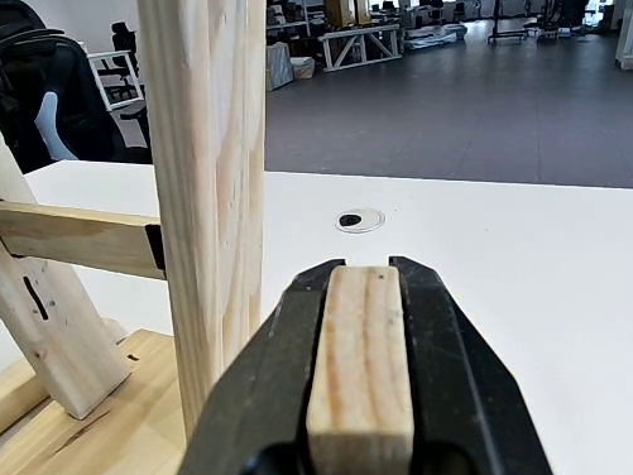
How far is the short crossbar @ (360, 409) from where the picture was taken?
2.5 inches from the camera.

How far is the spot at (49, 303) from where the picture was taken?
8.9 inches from the camera.

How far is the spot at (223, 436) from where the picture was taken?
2.6 inches from the camera.

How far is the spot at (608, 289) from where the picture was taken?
11.4 inches from the camera.

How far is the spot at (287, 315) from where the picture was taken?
2.9 inches from the camera.

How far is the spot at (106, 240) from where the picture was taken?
6.9 inches from the camera.

